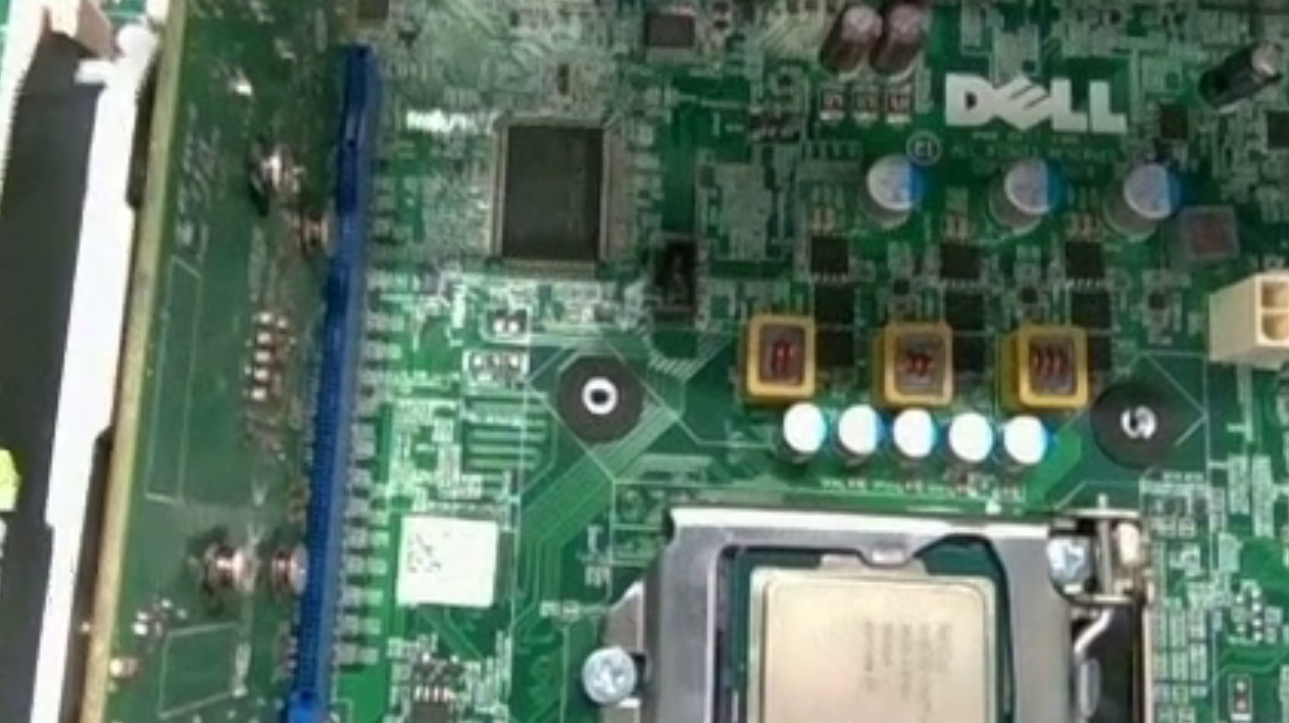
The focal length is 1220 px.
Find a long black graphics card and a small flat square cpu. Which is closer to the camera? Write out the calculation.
Long black graphics card: pixel (16, 632), depth ≈ 9.5 cm
Small flat square cpu: pixel (871, 684), depth ≈ 15.9 cm
Depths: 9.5 < 15.9
Answer: long black graphics card
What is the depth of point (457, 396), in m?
0.168
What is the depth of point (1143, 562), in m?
0.164
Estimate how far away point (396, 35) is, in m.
0.174
